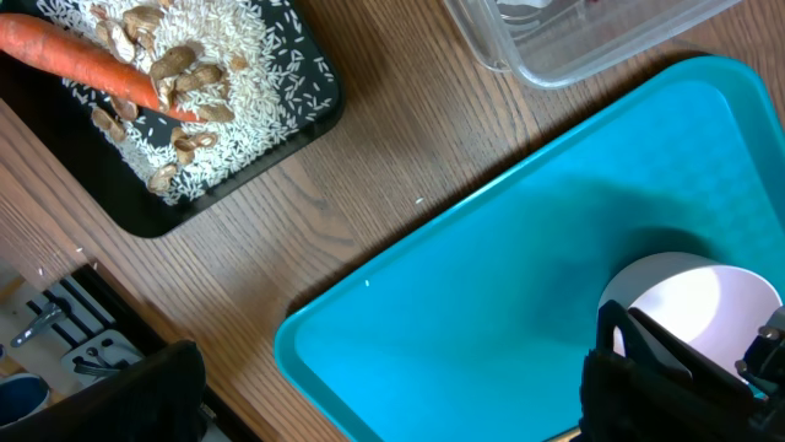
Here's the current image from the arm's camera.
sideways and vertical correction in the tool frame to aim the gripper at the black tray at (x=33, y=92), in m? left: 0.25 meters; up: 0.03 meters
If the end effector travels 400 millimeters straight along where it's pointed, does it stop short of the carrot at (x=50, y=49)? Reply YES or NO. NO
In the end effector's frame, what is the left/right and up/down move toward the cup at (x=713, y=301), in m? right: 0.26 meters; down: 0.13 meters
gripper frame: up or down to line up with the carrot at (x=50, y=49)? up
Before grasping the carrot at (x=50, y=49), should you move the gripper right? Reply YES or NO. NO
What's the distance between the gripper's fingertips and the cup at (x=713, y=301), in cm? approximately 35 centimeters
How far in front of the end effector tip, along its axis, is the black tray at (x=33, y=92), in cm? approximately 21 centimeters
